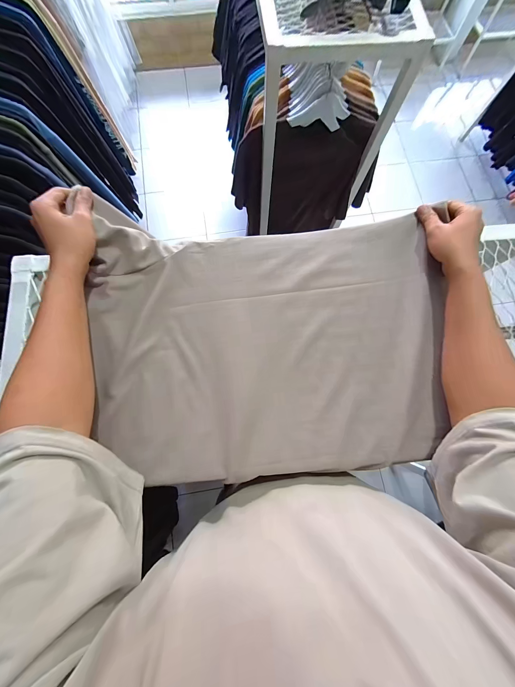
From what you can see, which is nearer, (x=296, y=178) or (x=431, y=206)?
(x=431, y=206)

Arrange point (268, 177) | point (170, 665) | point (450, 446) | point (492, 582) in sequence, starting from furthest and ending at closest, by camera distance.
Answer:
point (268, 177)
point (450, 446)
point (492, 582)
point (170, 665)

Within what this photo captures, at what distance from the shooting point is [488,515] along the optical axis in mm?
233

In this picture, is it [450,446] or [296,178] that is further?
[296,178]

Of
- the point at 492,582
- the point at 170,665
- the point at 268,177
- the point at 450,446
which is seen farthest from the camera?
the point at 268,177

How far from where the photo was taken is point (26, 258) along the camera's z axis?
0.43 metres

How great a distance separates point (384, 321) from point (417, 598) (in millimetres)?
334

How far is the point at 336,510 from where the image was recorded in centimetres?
29.5

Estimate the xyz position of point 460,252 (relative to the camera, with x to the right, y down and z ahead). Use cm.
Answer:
(30.8, -13.9, 36.4)

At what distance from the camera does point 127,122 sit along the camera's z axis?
5.135 ft

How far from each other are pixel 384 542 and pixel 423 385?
23.8 centimetres

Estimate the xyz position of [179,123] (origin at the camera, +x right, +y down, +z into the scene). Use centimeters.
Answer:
(-60.8, -170.8, 186.2)

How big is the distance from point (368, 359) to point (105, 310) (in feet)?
1.46

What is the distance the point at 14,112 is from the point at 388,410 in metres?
1.35

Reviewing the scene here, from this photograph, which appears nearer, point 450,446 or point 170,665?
point 170,665

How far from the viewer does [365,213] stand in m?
1.74

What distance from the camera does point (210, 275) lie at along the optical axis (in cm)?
41.8

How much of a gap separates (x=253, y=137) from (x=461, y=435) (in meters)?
0.96

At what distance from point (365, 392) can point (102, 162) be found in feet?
4.88

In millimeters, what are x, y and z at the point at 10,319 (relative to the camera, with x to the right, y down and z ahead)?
(-422, -41, 410)

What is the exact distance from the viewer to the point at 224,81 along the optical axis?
1.16m

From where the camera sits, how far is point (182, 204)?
168.2 centimetres

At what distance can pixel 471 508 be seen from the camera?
24.6cm
